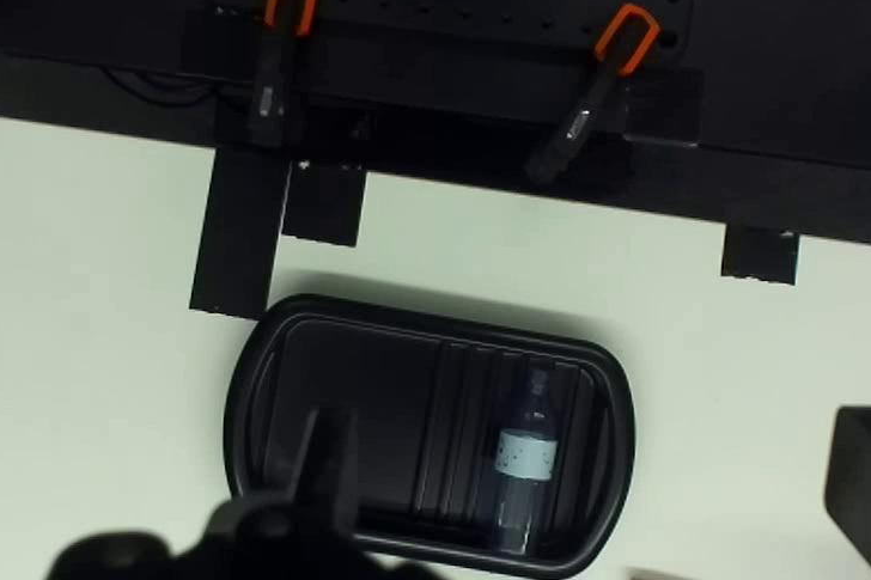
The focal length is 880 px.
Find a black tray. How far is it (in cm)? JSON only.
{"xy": [412, 367], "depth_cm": 57.7}
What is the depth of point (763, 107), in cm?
58.0
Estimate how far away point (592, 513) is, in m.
0.56
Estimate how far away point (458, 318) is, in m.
0.56
